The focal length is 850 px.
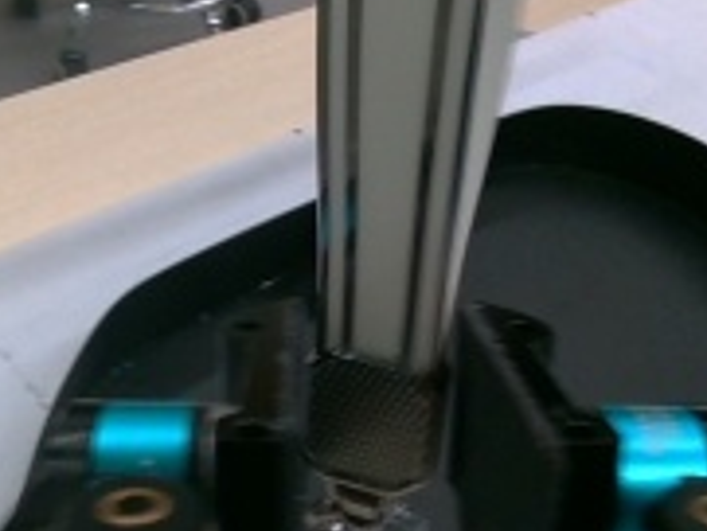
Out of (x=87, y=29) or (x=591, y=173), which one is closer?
(x=591, y=173)

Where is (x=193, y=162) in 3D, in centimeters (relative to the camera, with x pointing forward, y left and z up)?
(32.6, 6.2, 3.9)

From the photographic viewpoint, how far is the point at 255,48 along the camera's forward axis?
389 mm

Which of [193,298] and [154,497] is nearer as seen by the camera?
[154,497]

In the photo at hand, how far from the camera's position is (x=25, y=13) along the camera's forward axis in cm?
139.4

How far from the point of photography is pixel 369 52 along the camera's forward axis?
0.081 meters

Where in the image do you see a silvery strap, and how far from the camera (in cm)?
(408, 119), 8.1 cm

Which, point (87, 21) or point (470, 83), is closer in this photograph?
point (470, 83)

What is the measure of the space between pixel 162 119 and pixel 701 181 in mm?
212

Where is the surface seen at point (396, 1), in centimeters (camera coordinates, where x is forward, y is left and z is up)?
(7.9, -0.4, 2.4)

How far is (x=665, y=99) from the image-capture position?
1.356ft

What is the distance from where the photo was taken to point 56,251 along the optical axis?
0.264m

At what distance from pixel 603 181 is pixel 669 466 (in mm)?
288

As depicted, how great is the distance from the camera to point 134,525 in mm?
63

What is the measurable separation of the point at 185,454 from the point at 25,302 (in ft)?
0.619

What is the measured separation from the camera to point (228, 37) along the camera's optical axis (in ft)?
1.287

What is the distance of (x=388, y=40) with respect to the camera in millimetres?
80

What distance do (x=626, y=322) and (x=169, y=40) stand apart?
1.248 meters
